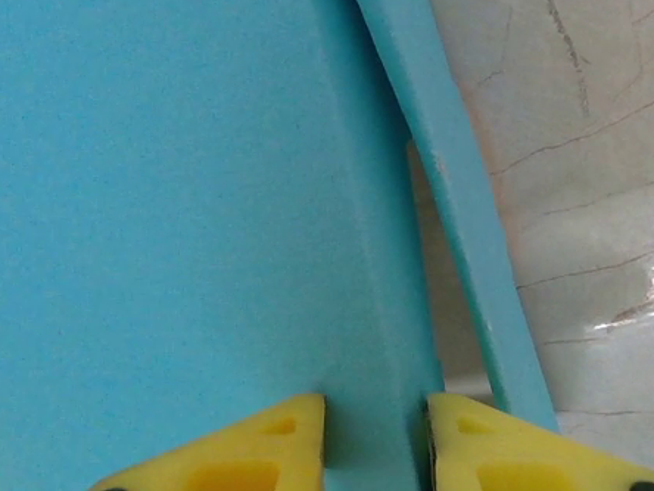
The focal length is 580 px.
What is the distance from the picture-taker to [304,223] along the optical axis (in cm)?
10.1

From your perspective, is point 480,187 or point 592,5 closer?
point 592,5

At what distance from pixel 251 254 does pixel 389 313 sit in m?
0.028

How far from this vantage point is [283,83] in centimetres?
9.6

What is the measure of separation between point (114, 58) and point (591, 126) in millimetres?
91

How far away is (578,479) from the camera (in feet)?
0.215

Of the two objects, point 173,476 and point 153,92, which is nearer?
point 173,476

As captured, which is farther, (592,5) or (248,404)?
(248,404)

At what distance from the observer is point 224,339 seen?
0.118 m

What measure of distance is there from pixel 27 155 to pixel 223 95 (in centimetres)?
5.8

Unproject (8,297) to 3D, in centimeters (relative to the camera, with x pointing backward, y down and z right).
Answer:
(-15.2, 1.3, -8.0)

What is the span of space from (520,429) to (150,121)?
0.085m

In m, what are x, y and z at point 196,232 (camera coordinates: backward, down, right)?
(-0.114, -0.003, -0.025)

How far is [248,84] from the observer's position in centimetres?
9.9

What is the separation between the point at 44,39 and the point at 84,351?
0.072 m

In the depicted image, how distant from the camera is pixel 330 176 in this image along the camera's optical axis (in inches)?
3.77

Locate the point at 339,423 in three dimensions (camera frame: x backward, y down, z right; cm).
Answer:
(-10.6, 3.2, 0.2)

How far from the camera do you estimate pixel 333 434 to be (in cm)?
10.7

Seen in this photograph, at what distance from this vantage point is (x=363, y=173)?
3.79 inches

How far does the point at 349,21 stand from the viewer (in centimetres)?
9.7

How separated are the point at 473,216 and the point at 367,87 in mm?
31
